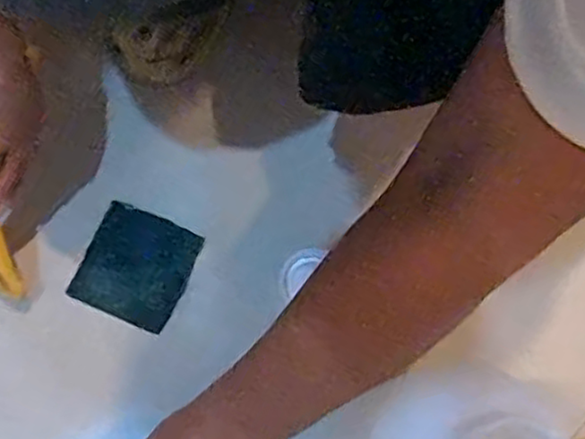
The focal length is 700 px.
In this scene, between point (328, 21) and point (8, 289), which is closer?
point (328, 21)

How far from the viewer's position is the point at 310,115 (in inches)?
20.97

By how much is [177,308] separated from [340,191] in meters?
0.147

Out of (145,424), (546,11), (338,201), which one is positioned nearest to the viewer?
(546,11)

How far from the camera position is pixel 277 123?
0.533 meters

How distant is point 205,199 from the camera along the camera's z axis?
521 mm

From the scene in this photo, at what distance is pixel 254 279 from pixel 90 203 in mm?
134

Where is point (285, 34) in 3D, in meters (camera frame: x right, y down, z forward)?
(-0.005, -0.139, 0.526)

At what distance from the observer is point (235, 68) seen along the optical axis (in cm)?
52.7

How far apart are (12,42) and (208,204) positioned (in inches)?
7.26

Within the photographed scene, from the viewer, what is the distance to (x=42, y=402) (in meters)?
0.469

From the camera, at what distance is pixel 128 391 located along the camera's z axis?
475 mm

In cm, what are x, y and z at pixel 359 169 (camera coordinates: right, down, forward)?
(5.0, -3.7, 52.1)

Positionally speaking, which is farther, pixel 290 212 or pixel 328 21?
pixel 290 212

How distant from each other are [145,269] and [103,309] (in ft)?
0.135

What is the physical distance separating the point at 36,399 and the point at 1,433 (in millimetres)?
31

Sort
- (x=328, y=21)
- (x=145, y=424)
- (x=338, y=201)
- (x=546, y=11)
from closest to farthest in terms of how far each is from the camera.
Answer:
(x=546, y=11)
(x=328, y=21)
(x=145, y=424)
(x=338, y=201)

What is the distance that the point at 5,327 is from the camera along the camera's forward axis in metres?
0.486

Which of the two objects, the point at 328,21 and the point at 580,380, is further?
the point at 580,380

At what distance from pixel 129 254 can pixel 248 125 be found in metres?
0.132

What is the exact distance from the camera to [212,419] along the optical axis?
15.47 inches

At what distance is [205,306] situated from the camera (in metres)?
0.499

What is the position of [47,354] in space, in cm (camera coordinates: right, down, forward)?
(-17.0, 9.4, 48.0)
